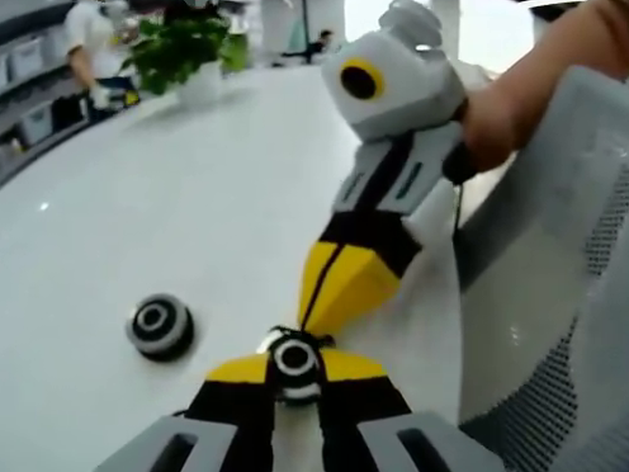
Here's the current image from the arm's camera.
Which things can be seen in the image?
Two grippers, two small round objects, a table, a potted plant, a grey mesh-patterned object, shelves and people

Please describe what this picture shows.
A gripper with yellow and black fingers holds a small round black and grey object over a table, while a similar hand-held gripper reaches towards it and another round object rests nearby.

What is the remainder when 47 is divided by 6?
Five

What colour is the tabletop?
White

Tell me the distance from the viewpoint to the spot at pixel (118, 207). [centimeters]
Roughly 26.7 centimetres

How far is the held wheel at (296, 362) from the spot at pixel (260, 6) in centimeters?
Roughly 494.5 centimetres

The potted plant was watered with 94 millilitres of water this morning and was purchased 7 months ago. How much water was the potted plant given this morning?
The potted plant was given 94 millilitres of water this morning.

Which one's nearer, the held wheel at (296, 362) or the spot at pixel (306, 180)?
The held wheel at (296, 362)

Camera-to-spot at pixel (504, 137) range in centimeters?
Roughly 15.2 centimetres

